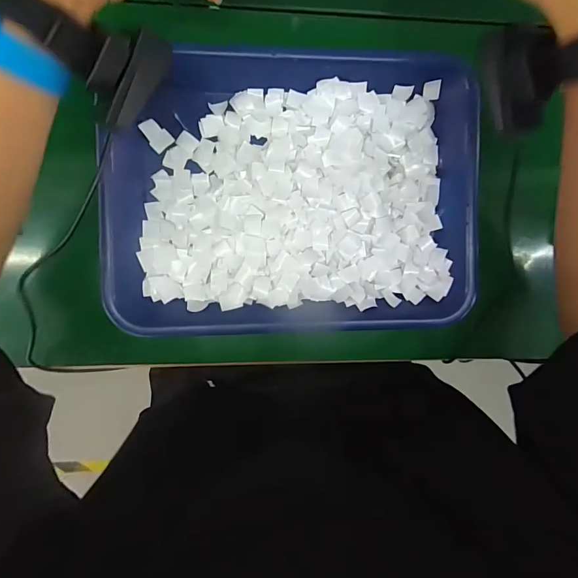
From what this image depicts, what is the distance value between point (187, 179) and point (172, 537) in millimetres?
285

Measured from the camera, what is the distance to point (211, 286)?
1.145 feet

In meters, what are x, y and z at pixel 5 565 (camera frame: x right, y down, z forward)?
(-0.139, 0.135, 0.204)

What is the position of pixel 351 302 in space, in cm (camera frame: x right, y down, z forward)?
(5.9, 1.1, 34.8)

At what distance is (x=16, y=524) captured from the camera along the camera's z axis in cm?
22.3

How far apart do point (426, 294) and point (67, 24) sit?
13.55 inches

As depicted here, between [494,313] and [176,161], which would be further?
[494,313]

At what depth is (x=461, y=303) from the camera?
0.34 m

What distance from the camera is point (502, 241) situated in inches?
15.99

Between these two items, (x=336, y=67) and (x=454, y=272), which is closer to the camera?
(x=336, y=67)

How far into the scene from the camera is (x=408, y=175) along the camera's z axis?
34.5cm

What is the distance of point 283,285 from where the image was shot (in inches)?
13.77

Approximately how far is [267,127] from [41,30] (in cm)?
17.9

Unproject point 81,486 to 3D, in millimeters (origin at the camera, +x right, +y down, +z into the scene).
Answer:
(-145, 137, 281)

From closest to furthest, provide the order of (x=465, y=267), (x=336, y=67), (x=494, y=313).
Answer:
(x=336, y=67), (x=465, y=267), (x=494, y=313)

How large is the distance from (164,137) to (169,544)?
0.33 metres

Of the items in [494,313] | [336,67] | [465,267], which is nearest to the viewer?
[336,67]

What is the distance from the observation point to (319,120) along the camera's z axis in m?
0.33

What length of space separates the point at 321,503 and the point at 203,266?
22.2cm

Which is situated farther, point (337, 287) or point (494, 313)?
point (494, 313)

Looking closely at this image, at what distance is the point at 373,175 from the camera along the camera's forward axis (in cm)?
33.8

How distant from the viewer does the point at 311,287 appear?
0.35m

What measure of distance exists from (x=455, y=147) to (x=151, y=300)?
32.2 cm
